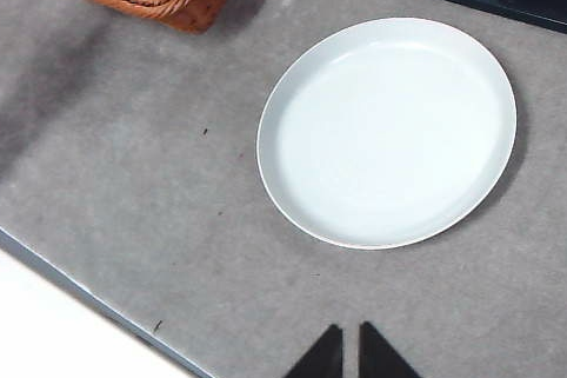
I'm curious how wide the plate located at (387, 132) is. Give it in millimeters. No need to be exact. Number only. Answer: 186
